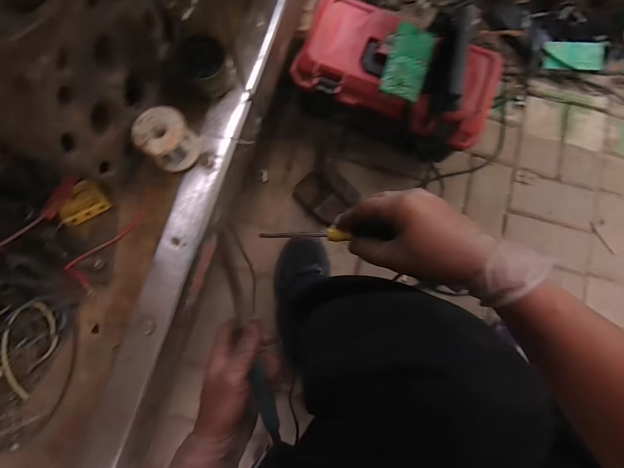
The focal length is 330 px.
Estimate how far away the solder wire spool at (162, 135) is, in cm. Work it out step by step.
Endpoints: (140, 114), (196, 162)
Real size ≈ 8.3 cm
Apparent size = √((196 - 140)² + (162 - 114)²) = 74 px
Distance = focal length · real size / apparent size = 330 · 8.3 / 74 = 37.0 cm
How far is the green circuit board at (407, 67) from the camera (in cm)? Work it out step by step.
Endpoints: (417, 26), (395, 96)
Real size ≈ 12.0 cm
Apparent size = √((417 - 395)² + (96 - 26)²) = 73 px
Distance = focal length · real size / apparent size = 330 · 12.0 / 73 = 54.2 cm
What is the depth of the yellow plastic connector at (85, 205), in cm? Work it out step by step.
Endpoints: (59, 217), (104, 193)
Real size ≈ 5.8 cm
Apparent size = √((104 - 59)² + (217 - 193)²) = 51 px
Distance = focal length · real size / apparent size = 330 · 5.8 / 51 = 37.5 cm
